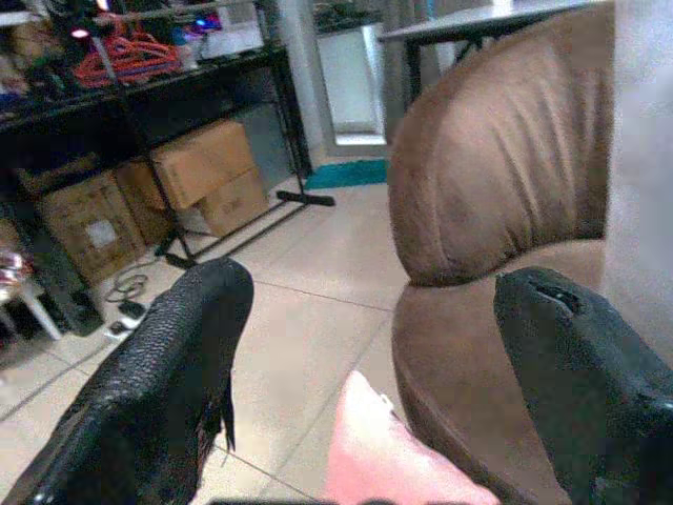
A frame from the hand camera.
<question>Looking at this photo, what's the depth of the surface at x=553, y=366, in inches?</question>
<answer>3.0</answer>
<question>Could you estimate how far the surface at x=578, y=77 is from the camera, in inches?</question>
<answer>27.2</answer>
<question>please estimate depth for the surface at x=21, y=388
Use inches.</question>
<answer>48.7</answer>
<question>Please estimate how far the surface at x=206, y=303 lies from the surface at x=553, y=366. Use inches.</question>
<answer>2.5</answer>
